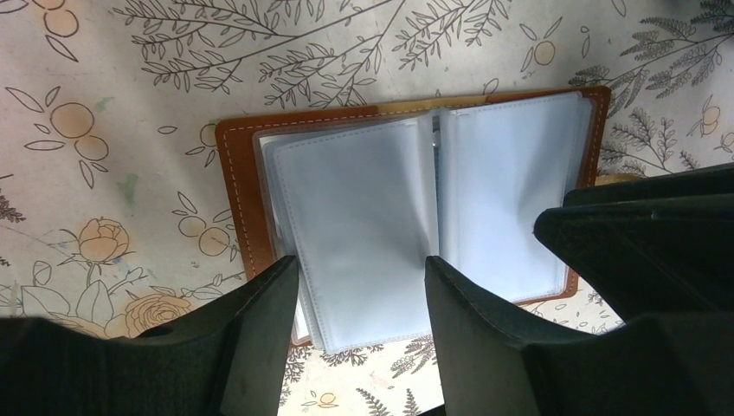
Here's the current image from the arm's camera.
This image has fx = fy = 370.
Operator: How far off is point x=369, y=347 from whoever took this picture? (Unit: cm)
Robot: 18.4 cm
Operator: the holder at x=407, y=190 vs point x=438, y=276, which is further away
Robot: the holder at x=407, y=190
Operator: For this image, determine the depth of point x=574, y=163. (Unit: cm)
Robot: 16.2 cm
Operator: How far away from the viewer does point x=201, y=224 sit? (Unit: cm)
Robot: 14.3 cm
